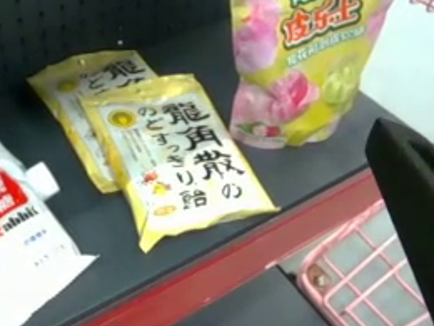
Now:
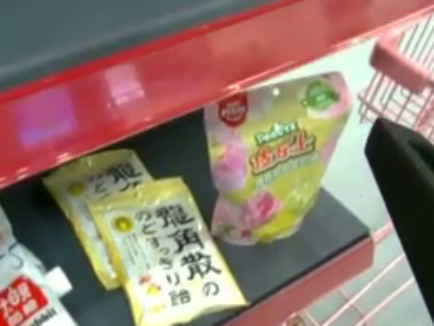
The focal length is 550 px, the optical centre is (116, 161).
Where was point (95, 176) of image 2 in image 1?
[90, 73]
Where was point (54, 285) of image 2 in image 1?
[36, 183]
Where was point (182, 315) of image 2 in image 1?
[197, 220]
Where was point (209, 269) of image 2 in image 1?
[229, 169]
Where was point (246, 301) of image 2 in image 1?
[275, 207]
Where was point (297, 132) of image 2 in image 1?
out of view
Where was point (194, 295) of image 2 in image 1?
[211, 196]
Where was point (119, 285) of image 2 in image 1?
[118, 188]
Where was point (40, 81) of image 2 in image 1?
out of view
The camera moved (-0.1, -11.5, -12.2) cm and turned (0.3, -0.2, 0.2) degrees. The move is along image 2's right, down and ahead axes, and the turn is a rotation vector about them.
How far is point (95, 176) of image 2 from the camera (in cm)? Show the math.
Same point in image 1: (90, 73)
Lens distortion: small
Corrected for the turn = (90, 73) rotated by (-0.3, 0.2, -0.2) degrees = (92, 76)
Parallax in y = 76 - 176 = -100 px
Pixels from centre = 76 - 161 = -85 px
Depth = (focal length × move down - pixels from centre × move ahead) / parallax = (550 × (-11.5) - (-85) × (-12.2)) / (-100) = (-6325 - 1037) / (-100) = -7362 / (-100) = 73.6 cm
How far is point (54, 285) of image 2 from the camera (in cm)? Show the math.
Same point in image 1: (36, 183)
Lens distortion: small
Corrected for the turn = (36, 183) rotated by (-0.3, 0.2, -0.2) degrees = (38, 186)
Parallax in y = 186 - 285 = -99 px
Pixels from centre = 186 - 161 = 25 px
Depth = (focal length × move down - pixels from centre × move ahead) / parallax = (550 × (-11.5) - 25 × (-12.2)) / (-99) = (-6325 - (-305)) / (-99) = -6020 / (-99) = 60.8 cm
